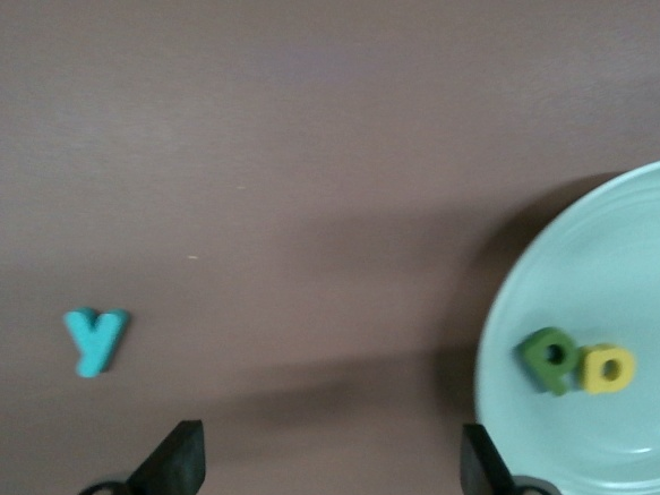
### What is the up/down distance the TCP must travel in the tool frame to align with the plate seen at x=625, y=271? Roughly is fine.
Looks like 5 cm up.

### Left/right offset of the plate with respect to the end effector? Roughly is fine.
It comes to 14 cm to the right.

### How far must the end effector move forward until its tips are level with the plate? Roughly is fine.
Something like 6 cm.

